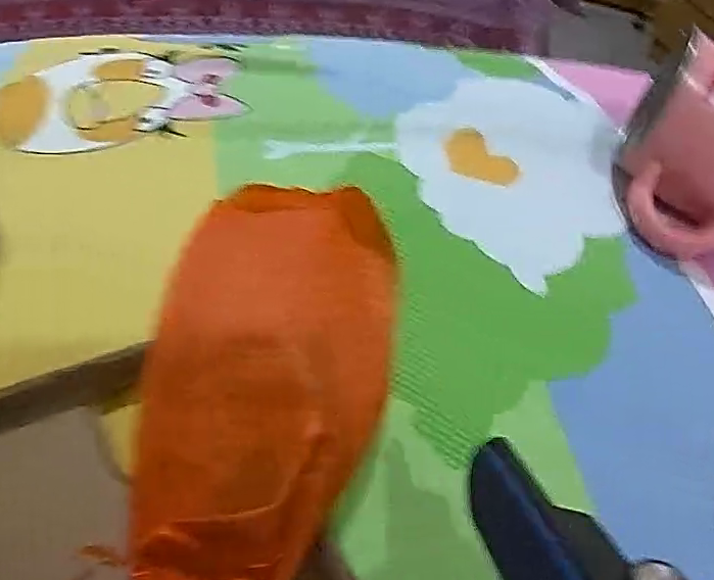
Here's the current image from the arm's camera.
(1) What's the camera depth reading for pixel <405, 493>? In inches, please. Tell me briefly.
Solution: The depth of pixel <405, 493> is 6.0 inches.
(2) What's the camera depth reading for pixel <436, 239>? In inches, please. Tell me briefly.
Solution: The depth of pixel <436, 239> is 8.8 inches.
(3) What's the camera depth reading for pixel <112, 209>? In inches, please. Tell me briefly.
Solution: The depth of pixel <112, 209> is 7.9 inches.
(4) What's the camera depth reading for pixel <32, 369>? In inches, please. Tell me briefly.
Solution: The depth of pixel <32, 369> is 6.1 inches.
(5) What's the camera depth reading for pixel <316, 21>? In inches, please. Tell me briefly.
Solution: The depth of pixel <316, 21> is 35.8 inches.
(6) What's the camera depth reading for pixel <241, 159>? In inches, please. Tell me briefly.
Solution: The depth of pixel <241, 159> is 9.1 inches.
